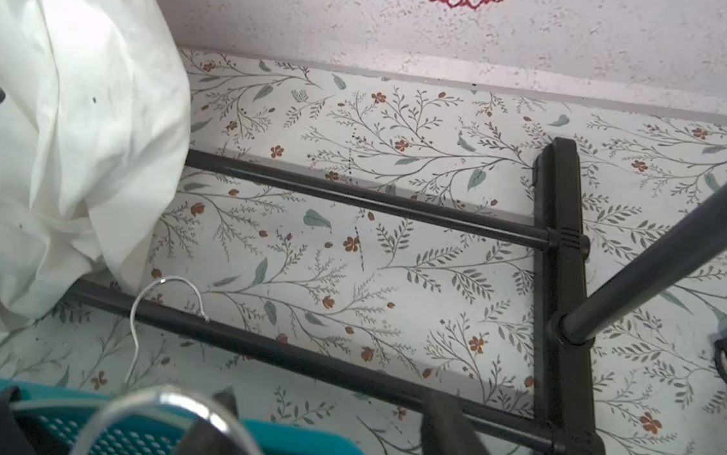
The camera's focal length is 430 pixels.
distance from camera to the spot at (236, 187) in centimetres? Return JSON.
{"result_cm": 47.0}
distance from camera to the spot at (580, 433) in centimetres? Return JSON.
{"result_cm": 33.9}
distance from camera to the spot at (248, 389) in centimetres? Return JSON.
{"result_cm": 38.2}
